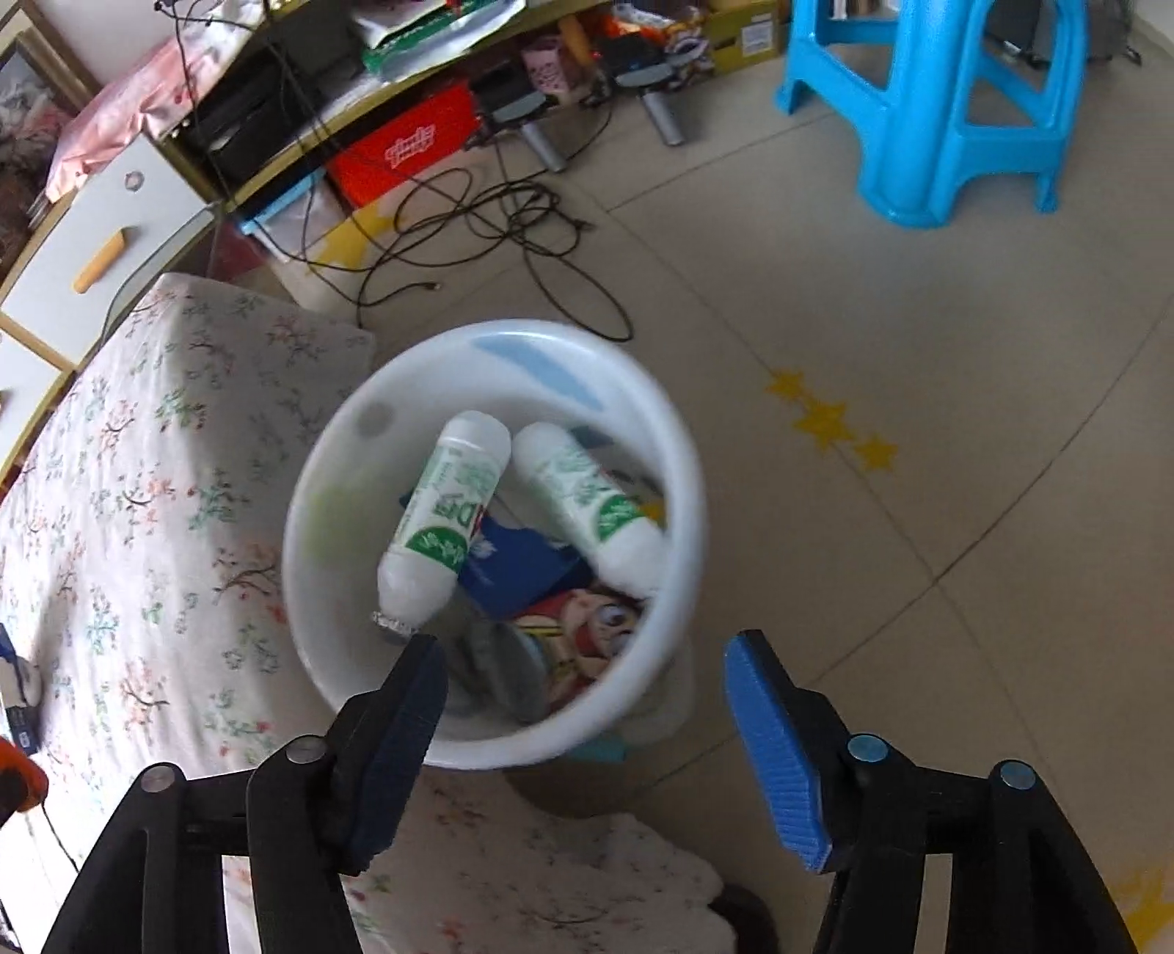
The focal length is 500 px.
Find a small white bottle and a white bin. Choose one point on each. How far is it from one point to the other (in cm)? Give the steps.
Small white bottle: at (605, 525), depth ≈ 21.6 cm
White bin: at (523, 372), depth ≈ 21.0 cm
Offset in the image plane ≈ 7.6 cm
Depth offset = 21.6 - 21.0 = 0.6 cm
Distance = sqrt(offset in the image plane^2 + depth offset^2) = sqrt(7.6^2 + 0.6^2) = 7.6 cm
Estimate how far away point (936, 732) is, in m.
0.293
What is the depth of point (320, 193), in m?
0.550
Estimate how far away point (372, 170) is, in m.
0.577
